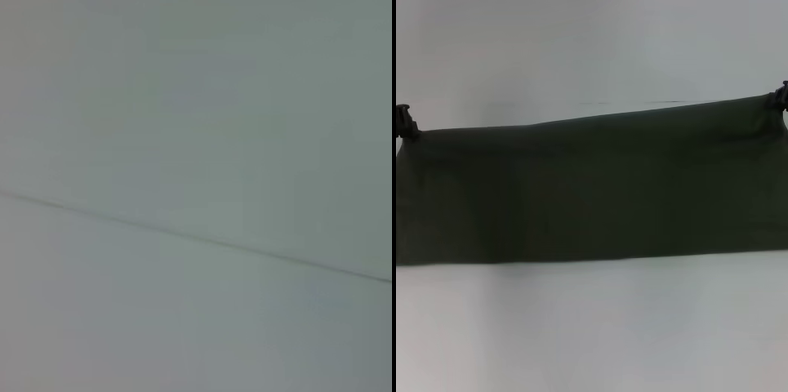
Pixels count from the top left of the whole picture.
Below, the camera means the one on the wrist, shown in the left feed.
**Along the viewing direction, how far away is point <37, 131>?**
336 mm

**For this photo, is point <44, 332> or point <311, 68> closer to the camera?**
Point <44, 332>

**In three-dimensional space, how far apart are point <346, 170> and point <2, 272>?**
154 mm

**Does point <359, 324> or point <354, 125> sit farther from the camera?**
Point <354, 125>

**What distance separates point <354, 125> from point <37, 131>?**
144 mm

